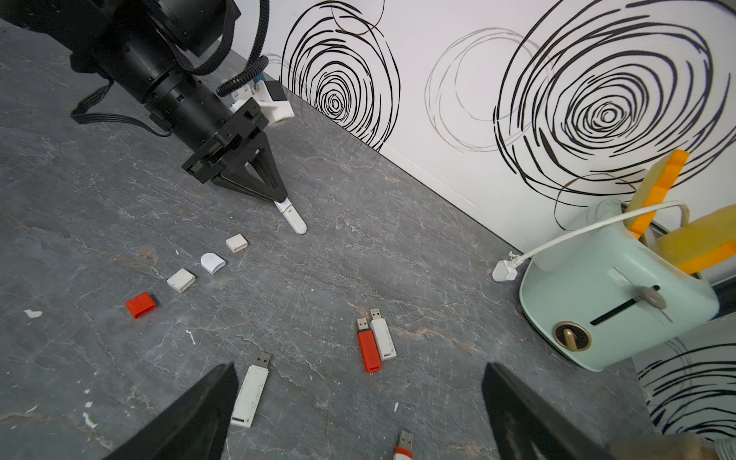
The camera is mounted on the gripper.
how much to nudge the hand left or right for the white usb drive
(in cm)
Left 9.4 centimeters
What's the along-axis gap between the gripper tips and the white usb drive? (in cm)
25.2 centimeters
